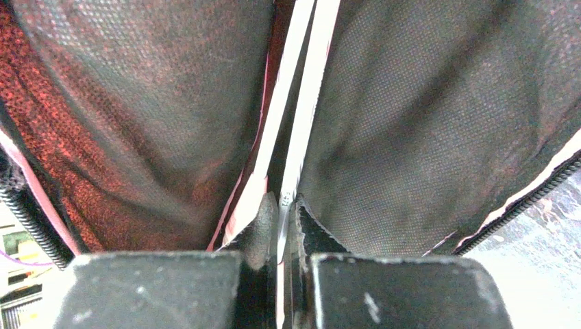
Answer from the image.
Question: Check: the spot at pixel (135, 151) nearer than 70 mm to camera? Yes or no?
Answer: No

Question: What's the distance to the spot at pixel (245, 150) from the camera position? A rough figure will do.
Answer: 15 cm

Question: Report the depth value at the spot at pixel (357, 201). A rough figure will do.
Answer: 15 cm

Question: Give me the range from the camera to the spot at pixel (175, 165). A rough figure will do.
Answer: 13 cm

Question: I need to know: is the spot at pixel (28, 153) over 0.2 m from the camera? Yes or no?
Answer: No

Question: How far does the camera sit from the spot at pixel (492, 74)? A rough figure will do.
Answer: 12 cm

